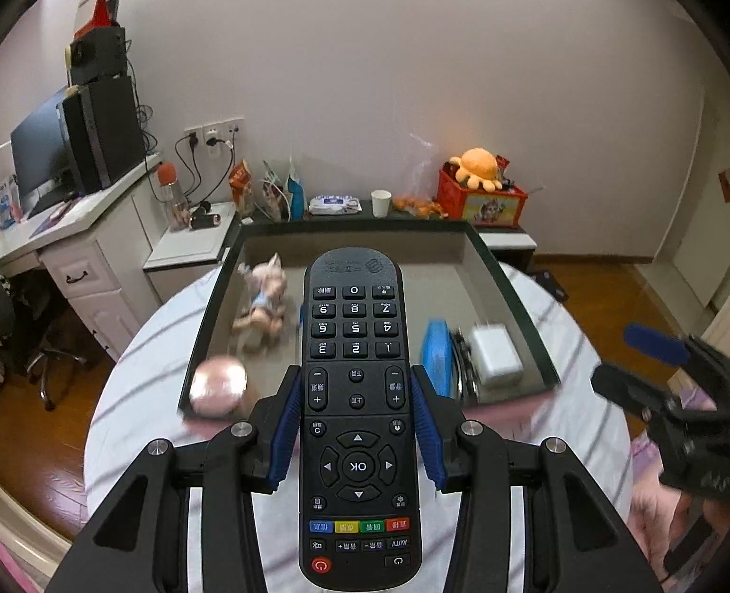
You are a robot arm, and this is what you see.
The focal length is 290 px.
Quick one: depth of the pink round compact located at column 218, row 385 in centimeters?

17.5 centimeters.

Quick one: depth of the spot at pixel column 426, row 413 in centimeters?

8.8 centimeters.

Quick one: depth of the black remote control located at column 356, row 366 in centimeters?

10.9 centimeters.

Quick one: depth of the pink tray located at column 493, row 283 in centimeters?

28.6 centimeters.

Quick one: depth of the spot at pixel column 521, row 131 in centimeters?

100.4 centimeters.

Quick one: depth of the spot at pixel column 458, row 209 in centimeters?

101.0 centimeters.

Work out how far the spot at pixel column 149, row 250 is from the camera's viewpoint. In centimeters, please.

81.9 centimeters.

